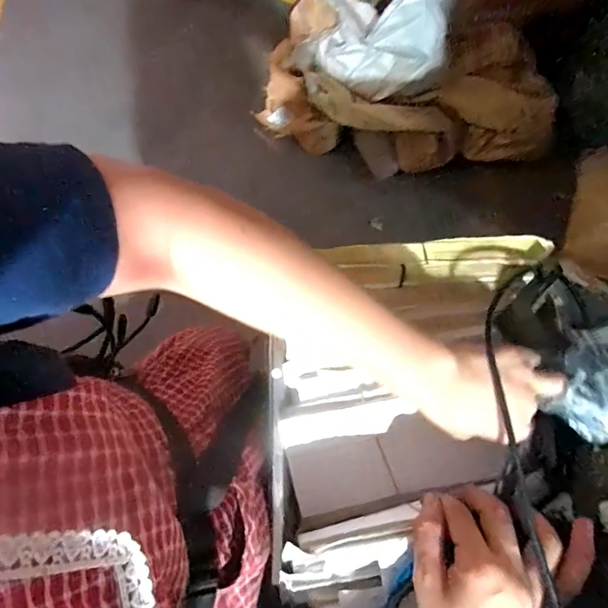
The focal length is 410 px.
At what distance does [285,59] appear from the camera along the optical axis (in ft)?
3.905

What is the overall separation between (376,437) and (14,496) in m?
0.342

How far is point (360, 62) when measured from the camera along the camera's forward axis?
1164 mm

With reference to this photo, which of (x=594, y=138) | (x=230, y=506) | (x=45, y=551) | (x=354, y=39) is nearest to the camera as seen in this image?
(x=45, y=551)

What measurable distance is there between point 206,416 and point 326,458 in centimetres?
13.6

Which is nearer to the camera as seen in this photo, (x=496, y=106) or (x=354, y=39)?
(x=354, y=39)

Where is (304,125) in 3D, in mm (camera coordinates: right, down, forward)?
(-3, -567, 1292)

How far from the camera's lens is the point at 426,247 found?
0.440 meters

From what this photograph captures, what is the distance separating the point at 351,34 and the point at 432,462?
116.9 cm

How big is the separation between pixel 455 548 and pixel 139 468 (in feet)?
0.817

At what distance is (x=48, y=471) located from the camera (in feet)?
0.564

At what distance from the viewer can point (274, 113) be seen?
1.246 m

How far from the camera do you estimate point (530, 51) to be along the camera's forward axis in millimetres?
1142

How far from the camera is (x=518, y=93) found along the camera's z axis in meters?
1.210

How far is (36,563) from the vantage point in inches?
5.96

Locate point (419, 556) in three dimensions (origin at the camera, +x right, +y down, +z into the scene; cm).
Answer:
(8.8, 19.5, 32.8)

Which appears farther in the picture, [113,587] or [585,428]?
[585,428]

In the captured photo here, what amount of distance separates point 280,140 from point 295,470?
1.180 m

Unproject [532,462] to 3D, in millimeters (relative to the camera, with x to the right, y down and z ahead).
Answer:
(198, 138, 375)

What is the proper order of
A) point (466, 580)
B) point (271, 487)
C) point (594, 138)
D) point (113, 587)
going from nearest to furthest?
point (113, 587) → point (466, 580) → point (271, 487) → point (594, 138)

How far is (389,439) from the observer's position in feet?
1.416

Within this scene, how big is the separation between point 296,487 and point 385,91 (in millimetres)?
1114

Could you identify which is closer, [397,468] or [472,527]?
[472,527]
